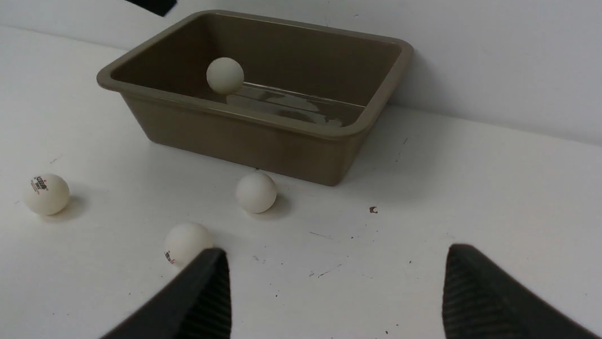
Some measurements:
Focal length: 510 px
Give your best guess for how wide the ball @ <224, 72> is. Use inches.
About 1.8 in across.
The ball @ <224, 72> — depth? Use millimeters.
It's roughly 631 mm from the lens.
